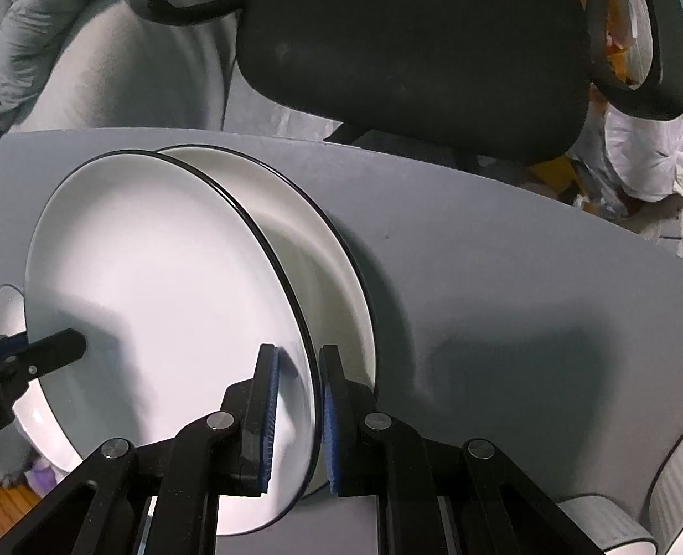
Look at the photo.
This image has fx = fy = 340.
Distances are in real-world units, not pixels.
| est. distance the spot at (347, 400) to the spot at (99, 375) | 14 centimetres |
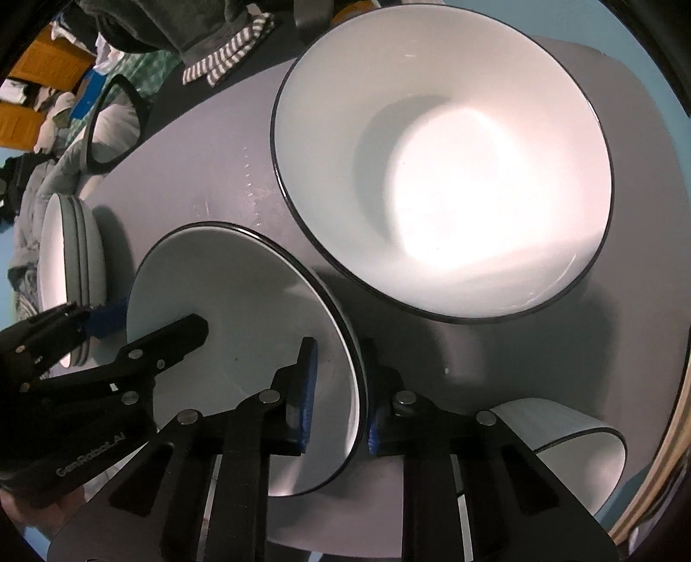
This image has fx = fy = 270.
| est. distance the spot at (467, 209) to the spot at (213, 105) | 18 centimetres |
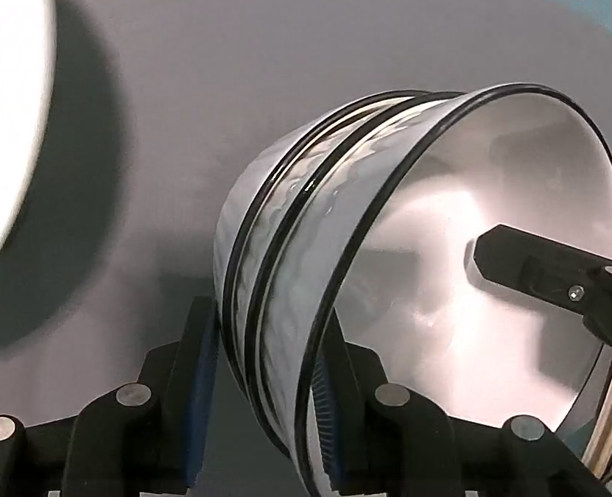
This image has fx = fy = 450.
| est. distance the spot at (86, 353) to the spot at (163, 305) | 4 centimetres |
